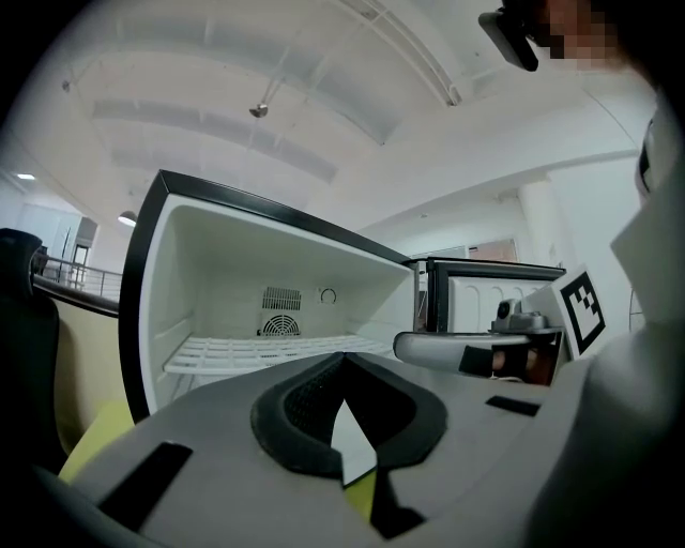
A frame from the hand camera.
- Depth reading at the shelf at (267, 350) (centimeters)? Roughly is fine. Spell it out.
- Twenty-two centimetres.
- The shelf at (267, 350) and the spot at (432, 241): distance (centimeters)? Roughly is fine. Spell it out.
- Three hundred fifty-eight centimetres.
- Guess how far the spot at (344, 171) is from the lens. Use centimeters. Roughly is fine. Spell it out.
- Three hundred ten centimetres.
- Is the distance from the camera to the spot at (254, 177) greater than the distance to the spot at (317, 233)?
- Yes.
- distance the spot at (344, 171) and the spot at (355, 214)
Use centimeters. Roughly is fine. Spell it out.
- One hundred seventeen centimetres.
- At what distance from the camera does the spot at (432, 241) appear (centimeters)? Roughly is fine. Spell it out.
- Three hundred ten centimetres.
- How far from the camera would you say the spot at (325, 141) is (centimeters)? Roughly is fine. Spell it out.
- Two hundred thirty-eight centimetres.
